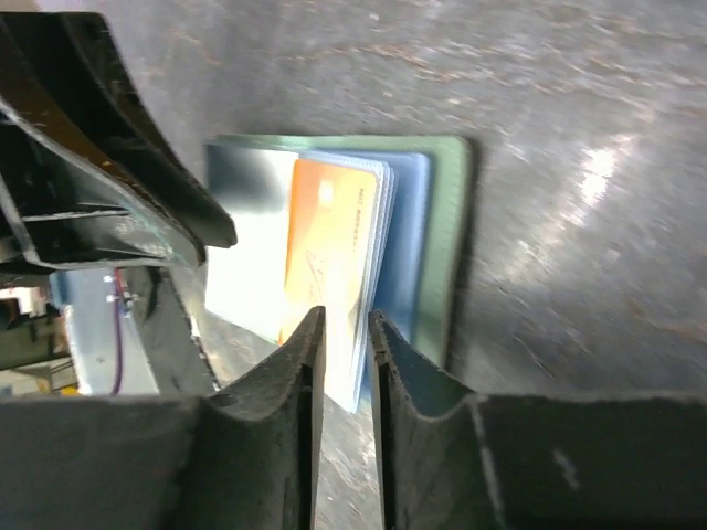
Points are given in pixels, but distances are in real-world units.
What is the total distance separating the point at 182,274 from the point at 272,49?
0.20 meters

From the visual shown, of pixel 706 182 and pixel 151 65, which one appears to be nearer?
pixel 706 182

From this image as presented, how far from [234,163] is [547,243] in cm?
16.1

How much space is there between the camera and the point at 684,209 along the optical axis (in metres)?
0.09

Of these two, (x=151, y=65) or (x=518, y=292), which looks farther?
(x=151, y=65)

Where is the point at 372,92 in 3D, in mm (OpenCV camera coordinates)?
(8, -65, 161)

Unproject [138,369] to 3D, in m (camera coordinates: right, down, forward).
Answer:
(-0.223, 0.108, 0.451)

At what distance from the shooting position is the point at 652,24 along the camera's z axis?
9.4 cm

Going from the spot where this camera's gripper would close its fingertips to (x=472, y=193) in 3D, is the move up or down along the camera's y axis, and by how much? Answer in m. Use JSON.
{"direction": "up", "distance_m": 0.040}

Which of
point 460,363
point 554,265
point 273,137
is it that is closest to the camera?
point 554,265

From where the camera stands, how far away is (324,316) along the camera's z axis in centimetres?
15.1

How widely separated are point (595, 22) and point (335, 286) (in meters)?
0.11

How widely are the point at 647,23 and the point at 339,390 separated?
0.471 ft

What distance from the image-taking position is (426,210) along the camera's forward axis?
0.461 feet

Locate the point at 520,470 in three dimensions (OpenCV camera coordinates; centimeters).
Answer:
(1.4, 1.7, 3.6)

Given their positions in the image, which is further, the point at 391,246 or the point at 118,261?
the point at 118,261

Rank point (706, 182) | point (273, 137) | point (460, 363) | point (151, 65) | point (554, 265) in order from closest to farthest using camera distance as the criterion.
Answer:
point (706, 182) → point (554, 265) → point (460, 363) → point (273, 137) → point (151, 65)

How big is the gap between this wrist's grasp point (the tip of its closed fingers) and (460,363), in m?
0.04

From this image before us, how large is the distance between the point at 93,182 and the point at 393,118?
12.0 centimetres

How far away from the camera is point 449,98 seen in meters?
0.14

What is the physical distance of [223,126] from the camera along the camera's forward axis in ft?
0.84

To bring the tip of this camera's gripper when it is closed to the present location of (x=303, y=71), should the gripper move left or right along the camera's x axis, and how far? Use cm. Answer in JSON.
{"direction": "left", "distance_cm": 1.9}

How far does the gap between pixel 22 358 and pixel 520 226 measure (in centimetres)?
416.0

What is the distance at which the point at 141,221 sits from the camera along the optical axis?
0.17m

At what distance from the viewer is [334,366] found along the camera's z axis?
0.17m

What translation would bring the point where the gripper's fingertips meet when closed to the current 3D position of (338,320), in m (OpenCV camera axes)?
(-0.003, 0.003, 0.014)

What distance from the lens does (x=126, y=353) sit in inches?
18.95
